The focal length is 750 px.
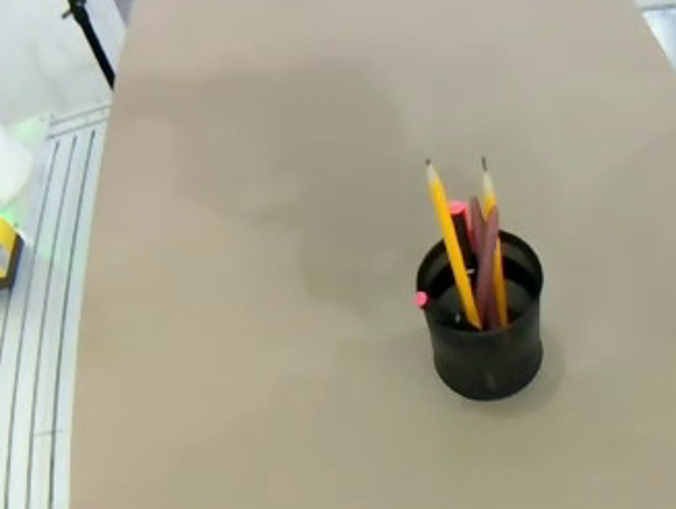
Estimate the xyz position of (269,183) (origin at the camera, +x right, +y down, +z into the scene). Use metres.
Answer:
(-0.065, -0.067, 0.707)

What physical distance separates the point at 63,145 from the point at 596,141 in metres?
0.754

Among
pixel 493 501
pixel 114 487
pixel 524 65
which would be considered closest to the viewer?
pixel 493 501

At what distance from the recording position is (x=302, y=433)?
54.8 centimetres

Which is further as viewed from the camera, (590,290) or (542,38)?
(542,38)

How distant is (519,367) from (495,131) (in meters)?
0.267

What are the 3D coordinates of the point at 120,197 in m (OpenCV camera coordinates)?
(-0.222, -0.060, 0.747)

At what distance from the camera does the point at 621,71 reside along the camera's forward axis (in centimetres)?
70.0

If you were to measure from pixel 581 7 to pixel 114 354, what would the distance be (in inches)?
23.61

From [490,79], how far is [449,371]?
0.341 m

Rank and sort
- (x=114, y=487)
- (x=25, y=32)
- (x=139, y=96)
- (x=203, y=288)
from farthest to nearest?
(x=25, y=32)
(x=139, y=96)
(x=203, y=288)
(x=114, y=487)

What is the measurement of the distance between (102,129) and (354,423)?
0.683 meters

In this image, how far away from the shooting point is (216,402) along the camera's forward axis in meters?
0.580

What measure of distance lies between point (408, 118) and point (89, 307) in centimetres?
34.7

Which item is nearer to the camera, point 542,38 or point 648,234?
point 648,234

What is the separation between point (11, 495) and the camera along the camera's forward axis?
0.730m

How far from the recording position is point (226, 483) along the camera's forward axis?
1.762 feet

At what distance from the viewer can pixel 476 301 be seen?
0.495m

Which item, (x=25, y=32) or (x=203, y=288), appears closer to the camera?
(x=203, y=288)

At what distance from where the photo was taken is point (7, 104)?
6.776 ft

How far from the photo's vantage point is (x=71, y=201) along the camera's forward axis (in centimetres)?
96.8

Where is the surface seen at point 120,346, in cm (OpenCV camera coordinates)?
(-19.1, 7.6, 63.6)

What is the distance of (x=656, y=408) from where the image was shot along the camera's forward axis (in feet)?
1.609
